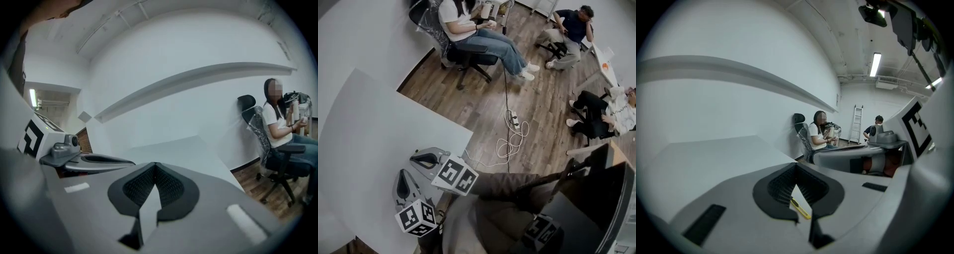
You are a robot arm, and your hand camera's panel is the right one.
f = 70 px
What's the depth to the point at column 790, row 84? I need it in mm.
About 987 mm.

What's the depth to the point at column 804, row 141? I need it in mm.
About 1135 mm.

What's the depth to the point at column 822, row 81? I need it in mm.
About 1605 mm.

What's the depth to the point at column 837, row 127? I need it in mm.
About 1899 mm.

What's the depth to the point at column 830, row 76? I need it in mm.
About 2031 mm.

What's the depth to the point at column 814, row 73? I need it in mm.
About 1320 mm.

